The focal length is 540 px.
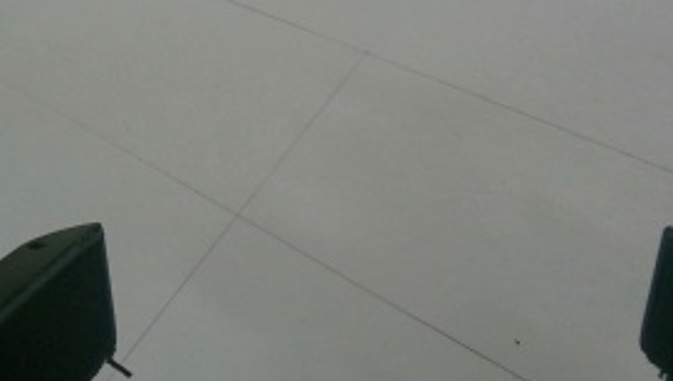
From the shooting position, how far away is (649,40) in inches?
8.91

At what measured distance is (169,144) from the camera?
0.229 metres

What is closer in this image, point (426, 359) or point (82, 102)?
point (426, 359)

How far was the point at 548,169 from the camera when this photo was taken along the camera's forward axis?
202 millimetres

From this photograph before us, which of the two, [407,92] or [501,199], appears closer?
[501,199]

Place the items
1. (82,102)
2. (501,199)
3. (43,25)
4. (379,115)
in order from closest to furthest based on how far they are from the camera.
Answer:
(501,199), (379,115), (82,102), (43,25)

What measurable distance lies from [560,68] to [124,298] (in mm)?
195

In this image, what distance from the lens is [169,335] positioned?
0.612 feet

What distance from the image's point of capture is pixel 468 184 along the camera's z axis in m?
0.203

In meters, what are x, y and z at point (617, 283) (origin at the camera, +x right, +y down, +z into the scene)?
(0.092, 0.031, 0.177)

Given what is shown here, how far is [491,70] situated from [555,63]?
26 millimetres

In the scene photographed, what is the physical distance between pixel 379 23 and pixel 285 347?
0.497ft

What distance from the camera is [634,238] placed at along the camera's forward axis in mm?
184

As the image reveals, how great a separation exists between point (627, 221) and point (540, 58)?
7.9 centimetres

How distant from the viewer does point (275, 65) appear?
0.244m

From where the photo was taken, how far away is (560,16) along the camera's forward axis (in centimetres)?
23.9

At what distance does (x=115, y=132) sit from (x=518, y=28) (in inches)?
7.17

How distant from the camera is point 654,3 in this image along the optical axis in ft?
0.773

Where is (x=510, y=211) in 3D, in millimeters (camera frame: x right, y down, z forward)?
(63, 8, 195)

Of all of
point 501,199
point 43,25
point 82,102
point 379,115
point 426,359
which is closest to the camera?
point 426,359

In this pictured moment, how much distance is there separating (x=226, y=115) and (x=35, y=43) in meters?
0.119

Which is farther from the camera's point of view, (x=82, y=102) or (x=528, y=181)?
(x=82, y=102)

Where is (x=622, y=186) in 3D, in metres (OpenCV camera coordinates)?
(0.102, -0.001, 0.194)
